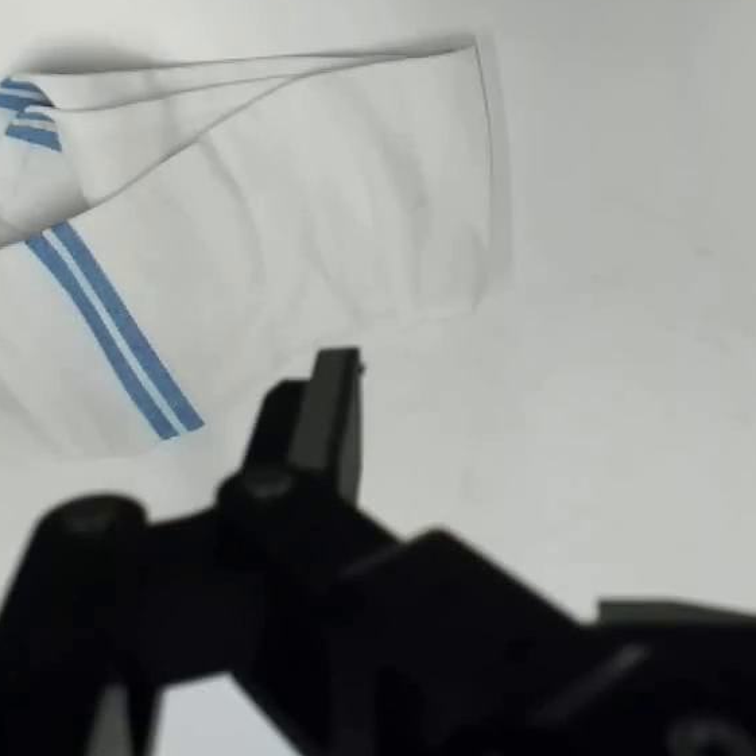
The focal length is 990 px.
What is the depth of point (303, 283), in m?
0.525
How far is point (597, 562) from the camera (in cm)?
61.0
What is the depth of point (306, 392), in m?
0.141
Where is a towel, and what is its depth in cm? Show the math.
Pixel: (232, 213)
Endpoints: (209, 65), (230, 406)
Span in the image = sqrt((230 - 209)^2 + (406 - 65)^2) = 342 px
True span ≈ 18.4 cm
Distance from the camera = focal length * true span / span in the image = 990 * 18.4 / 342 = 53.3 cm
